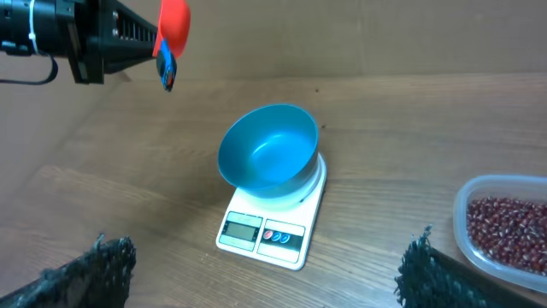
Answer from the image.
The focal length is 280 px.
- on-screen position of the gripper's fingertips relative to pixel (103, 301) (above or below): Above.
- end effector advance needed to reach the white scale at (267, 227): 27 cm.
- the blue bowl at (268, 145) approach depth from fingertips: 39 cm.
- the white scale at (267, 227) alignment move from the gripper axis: 1 cm left, then 21 cm down.
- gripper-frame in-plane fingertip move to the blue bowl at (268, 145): 1 cm left, then 13 cm down.
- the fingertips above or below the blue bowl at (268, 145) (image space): Below.
